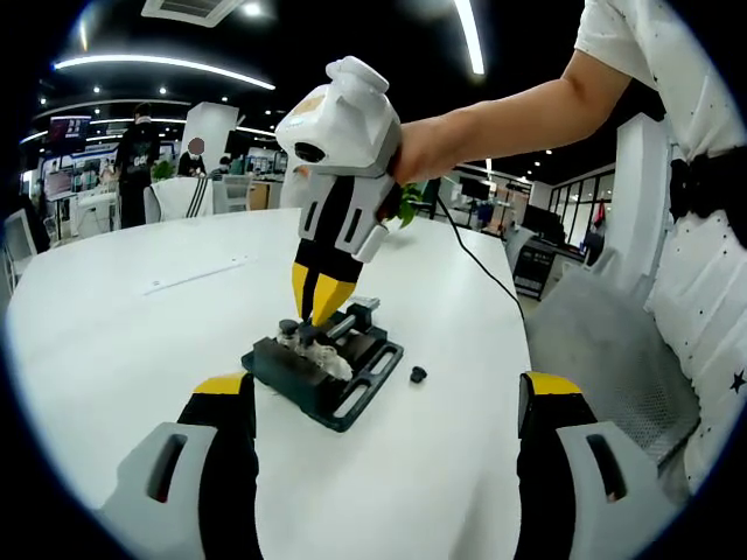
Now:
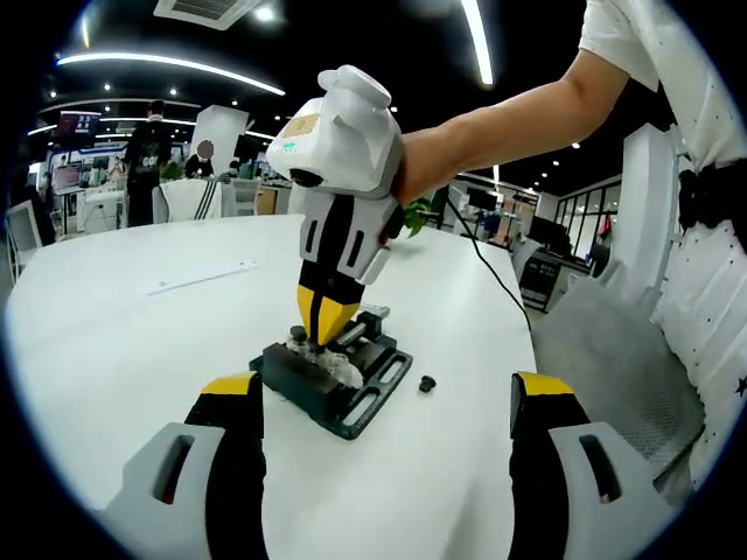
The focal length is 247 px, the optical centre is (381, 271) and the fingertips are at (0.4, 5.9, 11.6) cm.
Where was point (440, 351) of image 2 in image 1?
[433, 342]
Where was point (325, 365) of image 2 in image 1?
[313, 358]
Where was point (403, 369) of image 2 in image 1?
[394, 360]
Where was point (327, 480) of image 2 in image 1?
[320, 474]
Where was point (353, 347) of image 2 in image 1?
[343, 338]
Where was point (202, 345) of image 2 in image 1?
[196, 344]
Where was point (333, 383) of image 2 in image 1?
[322, 375]
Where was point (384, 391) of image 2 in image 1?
[375, 383]
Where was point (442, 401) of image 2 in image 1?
[434, 392]
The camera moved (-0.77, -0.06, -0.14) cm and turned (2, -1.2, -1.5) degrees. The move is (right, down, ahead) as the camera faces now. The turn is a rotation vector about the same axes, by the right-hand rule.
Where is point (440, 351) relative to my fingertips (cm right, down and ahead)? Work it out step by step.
In image 1: (433, 342)
Lens distortion: small
Without the rotation = (433, 342) rotated by (-2, 1.2, 1.5) degrees = (437, 353)
Shift in x = 437 - 440 = -3 px, too small to triangulate
Depth ≈ 35.0 cm
Right of the camera ≈ 8.9 cm
Down from the camera ≈ 12.1 cm
Offset = (right, down, depth) - fingertips = (8.9, 12.1, 35.0) - (0.4, 5.9, 11.6) = (8.5, 6.2, 23.4) cm
If I closed now, would that point be between the fingertips? no
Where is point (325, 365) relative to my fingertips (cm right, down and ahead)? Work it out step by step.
In image 1: (313, 358)
Lens distortion: small
Without the rotation = (313, 358) rotated by (-2, 1.2, 1.5) degrees = (315, 366)
Shift in x = 315 - 325 = -10 px
Pixels from centre = 315 - 381 = -66 px
Depth = (focal length * move right - pixels from centre * move ahead) / shift = (247 * (-0.77) - (-66) * (-0.14)) / (-10) = (-190.19 - 9.24) / (-10) = -199.43 / (-10) = 19.9 cm
Right of the camera ≈ -4.9 cm
Down from the camera ≈ 8.2 cm
Offset = (right, down, depth) - fingertips = (-4.9, 8.2, 19.9) - (0.4, 5.9, 11.6) = (-5.3, 2.3, 8.3) cm
If I closed now, would that point be between the fingertips? no
